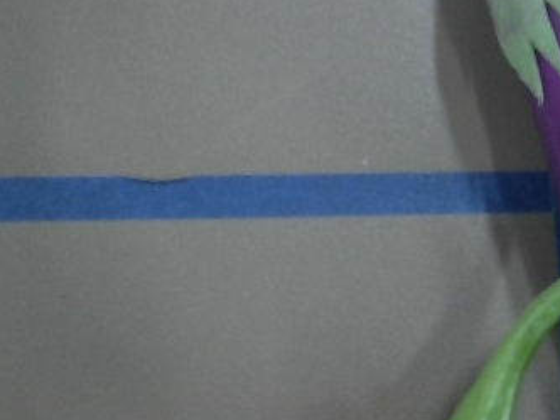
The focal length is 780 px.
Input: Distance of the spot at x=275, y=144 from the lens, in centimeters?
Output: 17.8 centimeters
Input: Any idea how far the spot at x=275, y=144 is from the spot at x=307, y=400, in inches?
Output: 2.3 inches
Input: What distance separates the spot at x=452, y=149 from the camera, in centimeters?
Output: 17.9 centimeters
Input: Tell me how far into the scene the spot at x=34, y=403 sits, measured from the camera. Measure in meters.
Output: 0.167 meters
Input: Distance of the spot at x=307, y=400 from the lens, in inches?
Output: 6.6 inches
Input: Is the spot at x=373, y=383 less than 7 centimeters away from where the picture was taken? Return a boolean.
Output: false
